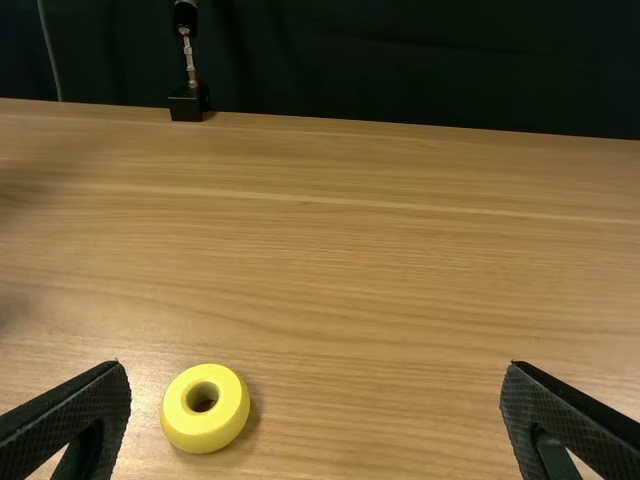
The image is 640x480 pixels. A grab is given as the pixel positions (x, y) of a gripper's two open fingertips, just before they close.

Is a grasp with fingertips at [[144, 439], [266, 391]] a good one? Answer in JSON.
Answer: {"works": true}

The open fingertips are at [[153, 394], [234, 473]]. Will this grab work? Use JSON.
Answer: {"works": true}

